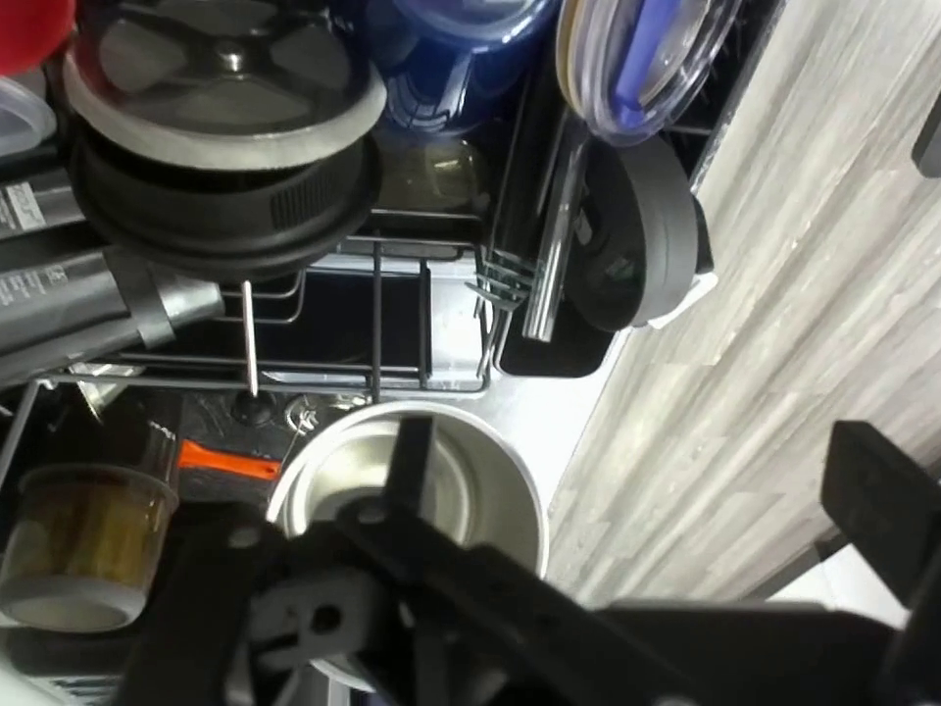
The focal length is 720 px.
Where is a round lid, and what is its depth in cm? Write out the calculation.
Position in the image: (221, 84)
Edges: (66, 85), (382, 85)
Apparent size = 382 - 66 = 316 px
Physical size ≈ 9.1 cm
Depth = focal length * physical size / apparent size = 720 * 9.1 / 316 = 20.7 cm
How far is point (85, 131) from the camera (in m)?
0.217
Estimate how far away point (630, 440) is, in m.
2.836
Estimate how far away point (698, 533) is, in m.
3.652
